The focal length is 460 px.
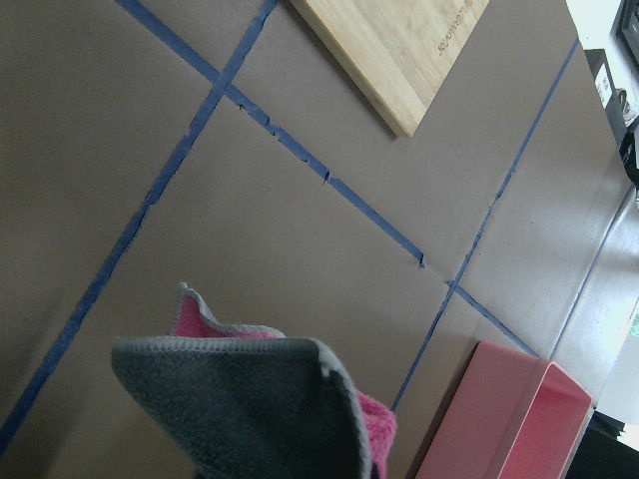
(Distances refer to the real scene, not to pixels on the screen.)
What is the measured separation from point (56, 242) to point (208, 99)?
0.141 meters

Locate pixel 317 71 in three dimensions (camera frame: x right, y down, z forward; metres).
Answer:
(-0.002, -0.143, 0.388)

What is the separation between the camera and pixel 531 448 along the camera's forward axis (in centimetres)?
77.1

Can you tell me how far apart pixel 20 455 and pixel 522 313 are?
2.229 ft

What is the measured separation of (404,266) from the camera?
1.714ft

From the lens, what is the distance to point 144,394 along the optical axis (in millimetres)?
156

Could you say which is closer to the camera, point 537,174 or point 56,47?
point 56,47

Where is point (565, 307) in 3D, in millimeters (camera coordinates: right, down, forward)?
(450, 120, 850)

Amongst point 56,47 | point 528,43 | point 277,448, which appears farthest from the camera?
point 528,43

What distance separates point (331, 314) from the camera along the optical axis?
0.466 m

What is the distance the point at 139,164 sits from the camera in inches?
12.39

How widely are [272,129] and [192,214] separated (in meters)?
0.094

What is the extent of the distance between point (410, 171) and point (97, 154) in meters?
0.308

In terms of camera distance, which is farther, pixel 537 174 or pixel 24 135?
pixel 537 174

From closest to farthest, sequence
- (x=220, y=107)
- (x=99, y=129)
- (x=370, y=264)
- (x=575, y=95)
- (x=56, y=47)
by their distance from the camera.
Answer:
(x=56, y=47) → (x=99, y=129) → (x=220, y=107) → (x=370, y=264) → (x=575, y=95)

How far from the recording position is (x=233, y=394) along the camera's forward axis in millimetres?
155

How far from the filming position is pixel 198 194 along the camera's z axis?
0.346 meters

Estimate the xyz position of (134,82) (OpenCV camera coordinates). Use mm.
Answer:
(-120, -104, 301)

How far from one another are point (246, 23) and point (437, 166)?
268mm

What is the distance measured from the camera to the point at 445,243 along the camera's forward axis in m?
0.561

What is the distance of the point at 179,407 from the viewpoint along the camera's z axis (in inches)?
6.20

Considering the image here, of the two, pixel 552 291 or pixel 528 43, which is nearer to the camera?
pixel 528 43

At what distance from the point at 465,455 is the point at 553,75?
52.4 centimetres
